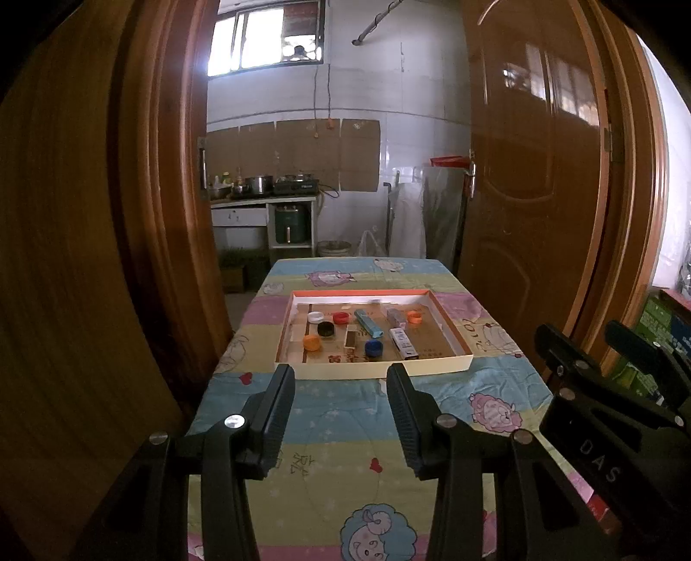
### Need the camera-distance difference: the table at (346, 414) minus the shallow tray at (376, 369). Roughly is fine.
-5 cm.

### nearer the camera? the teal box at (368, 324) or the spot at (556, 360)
The spot at (556, 360).

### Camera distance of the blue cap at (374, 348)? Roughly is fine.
42 cm.

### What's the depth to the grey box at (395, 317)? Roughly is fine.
48 cm.

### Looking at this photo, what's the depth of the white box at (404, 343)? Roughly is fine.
43 cm.

